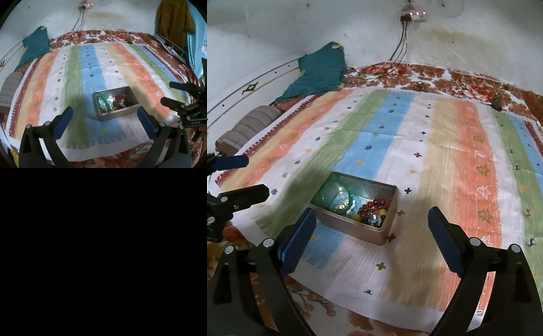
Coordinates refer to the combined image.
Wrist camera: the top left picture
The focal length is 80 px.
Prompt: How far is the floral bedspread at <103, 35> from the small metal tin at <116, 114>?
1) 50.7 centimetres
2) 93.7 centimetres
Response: 2)

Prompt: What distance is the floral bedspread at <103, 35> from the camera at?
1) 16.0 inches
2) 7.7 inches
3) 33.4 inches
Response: 3)

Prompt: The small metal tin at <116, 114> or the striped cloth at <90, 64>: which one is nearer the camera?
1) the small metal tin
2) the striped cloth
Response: 1)

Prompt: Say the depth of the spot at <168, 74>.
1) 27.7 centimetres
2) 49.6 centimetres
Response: 2)

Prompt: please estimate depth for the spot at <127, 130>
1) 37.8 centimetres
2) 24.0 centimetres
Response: 2)

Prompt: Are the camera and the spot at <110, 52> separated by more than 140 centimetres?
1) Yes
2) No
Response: 2)

